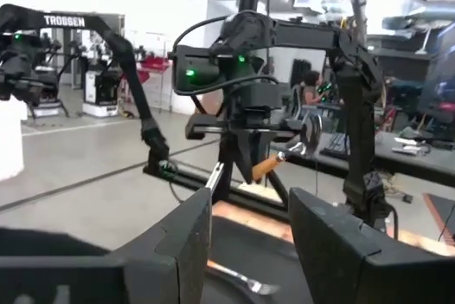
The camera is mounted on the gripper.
[INFO] side offset the orange handle at pixel (266,165): right: 4.6 cm
[INFO] the orange handle at pixel (266,165) distance to camera: 40.1 cm
